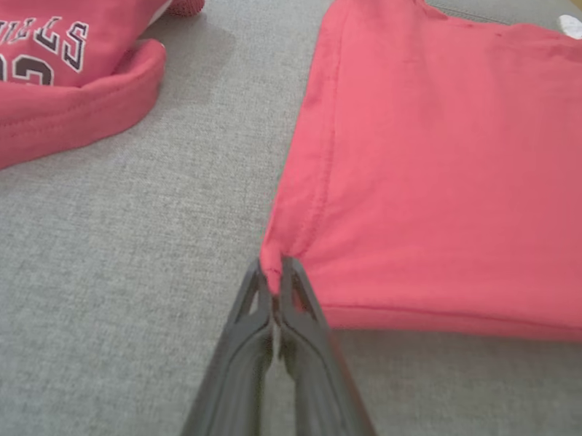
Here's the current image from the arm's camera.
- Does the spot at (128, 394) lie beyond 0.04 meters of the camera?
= yes
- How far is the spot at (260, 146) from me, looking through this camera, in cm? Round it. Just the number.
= 17
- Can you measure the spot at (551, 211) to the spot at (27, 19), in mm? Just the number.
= 258
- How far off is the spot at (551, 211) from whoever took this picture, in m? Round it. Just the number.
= 0.17
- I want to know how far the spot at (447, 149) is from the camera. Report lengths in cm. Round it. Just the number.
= 19
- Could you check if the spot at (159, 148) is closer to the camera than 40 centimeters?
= yes
